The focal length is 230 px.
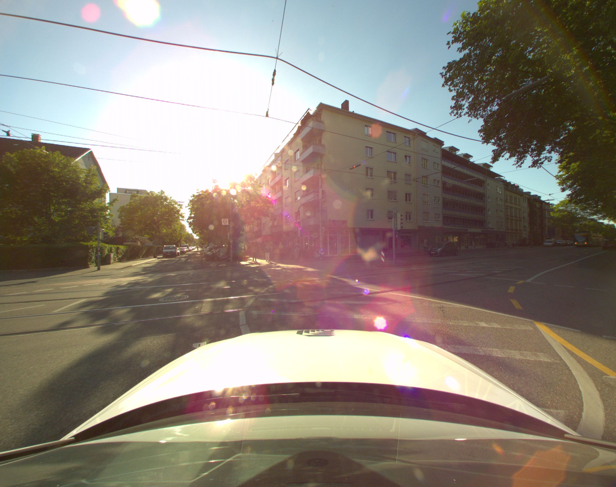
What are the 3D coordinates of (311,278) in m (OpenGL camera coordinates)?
(-0.02, -1.69, -10.83)

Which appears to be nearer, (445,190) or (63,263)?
(63,263)

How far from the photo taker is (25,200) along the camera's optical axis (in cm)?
1796

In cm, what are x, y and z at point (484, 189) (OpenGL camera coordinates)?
(3635, 1103, -4871)

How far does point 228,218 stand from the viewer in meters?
26.8

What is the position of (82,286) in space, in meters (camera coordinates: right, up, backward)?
(-9.95, -1.89, -9.98)

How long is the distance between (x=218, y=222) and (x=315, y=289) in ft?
64.6

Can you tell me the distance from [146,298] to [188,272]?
7.77 meters

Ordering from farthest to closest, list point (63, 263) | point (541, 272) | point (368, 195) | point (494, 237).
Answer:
point (494, 237) → point (368, 195) → point (63, 263) → point (541, 272)

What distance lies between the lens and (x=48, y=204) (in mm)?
19573

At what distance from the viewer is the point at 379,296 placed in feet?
22.7

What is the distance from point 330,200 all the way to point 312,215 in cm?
351

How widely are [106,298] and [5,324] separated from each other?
8.29 feet

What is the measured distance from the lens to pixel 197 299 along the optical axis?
274 inches

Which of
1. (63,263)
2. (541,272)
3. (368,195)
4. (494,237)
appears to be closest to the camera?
(541,272)

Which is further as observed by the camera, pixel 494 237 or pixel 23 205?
pixel 494 237

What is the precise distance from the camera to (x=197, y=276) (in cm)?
1262

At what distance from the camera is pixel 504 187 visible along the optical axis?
182 ft

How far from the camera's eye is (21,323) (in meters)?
5.09

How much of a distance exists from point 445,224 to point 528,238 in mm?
39278

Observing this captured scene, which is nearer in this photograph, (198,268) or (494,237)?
(198,268)

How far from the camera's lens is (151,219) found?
54084 mm

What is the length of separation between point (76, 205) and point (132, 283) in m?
18.6
